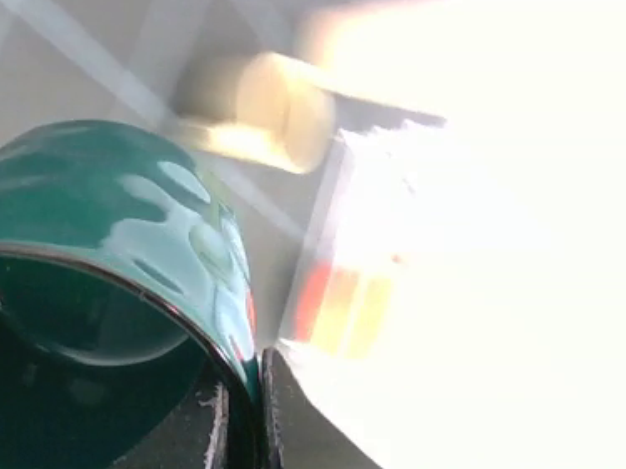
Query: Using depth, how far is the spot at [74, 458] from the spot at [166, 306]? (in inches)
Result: 3.1
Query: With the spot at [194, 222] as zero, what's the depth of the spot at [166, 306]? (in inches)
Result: -1.1
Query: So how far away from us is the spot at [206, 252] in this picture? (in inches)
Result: 5.0
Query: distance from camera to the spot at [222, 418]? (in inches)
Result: 4.0
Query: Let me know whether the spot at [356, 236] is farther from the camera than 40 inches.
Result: No
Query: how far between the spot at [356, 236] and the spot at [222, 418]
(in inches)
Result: 23.2
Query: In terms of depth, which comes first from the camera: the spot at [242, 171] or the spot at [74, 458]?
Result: spot at [74, 458]
